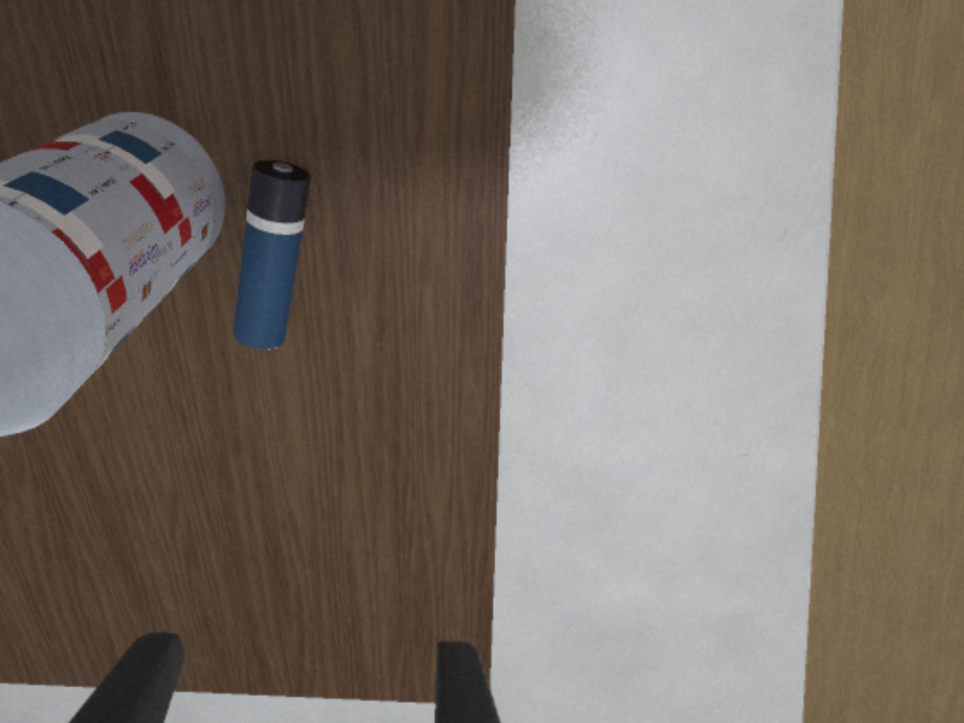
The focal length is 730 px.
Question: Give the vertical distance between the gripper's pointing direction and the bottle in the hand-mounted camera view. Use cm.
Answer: 2.7 cm up

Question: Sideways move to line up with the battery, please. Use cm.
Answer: 4.6 cm to the left

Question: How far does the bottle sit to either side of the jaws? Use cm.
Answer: 7.5 cm to the left

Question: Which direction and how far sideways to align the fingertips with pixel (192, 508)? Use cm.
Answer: 10.6 cm to the left

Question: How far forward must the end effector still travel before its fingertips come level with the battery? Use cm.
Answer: 17.7 cm

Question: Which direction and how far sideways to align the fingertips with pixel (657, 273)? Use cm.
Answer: 10.2 cm to the right

